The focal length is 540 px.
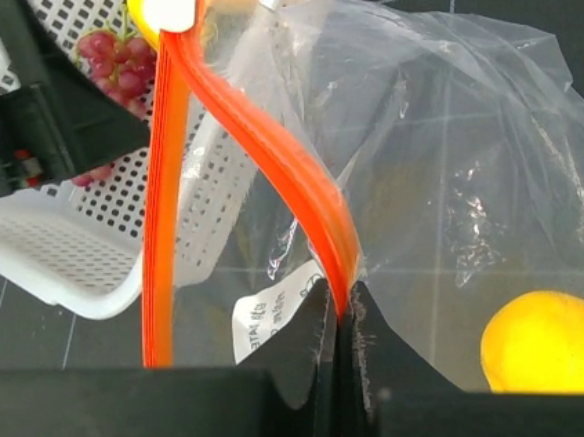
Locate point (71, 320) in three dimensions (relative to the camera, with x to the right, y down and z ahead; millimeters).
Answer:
(-189, 88, 485)

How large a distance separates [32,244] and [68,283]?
3.37 inches

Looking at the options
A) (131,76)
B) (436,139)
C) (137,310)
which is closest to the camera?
(436,139)

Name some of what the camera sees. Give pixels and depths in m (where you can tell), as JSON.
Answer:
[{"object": "white label", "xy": [268, 317]}, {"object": "zipper", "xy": [268, 144], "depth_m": 0.115}]

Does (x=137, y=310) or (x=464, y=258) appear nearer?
(x=464, y=258)

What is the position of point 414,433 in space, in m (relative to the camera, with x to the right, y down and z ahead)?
(0.007, 0.013, 0.032)

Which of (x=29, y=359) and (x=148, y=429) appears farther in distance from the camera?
(x=29, y=359)

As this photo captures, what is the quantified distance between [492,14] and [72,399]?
40.1 cm

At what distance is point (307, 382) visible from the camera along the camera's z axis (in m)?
0.078

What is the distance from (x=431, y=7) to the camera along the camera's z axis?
1.302 feet

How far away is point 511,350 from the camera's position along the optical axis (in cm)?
26.3

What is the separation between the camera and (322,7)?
412mm

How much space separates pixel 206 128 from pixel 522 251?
0.202 m

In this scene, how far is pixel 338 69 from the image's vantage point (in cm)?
40.5

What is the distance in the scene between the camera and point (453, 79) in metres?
0.370

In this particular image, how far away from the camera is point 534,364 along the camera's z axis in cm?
25.3

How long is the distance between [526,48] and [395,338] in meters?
0.316

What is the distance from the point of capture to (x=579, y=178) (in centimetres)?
30.9
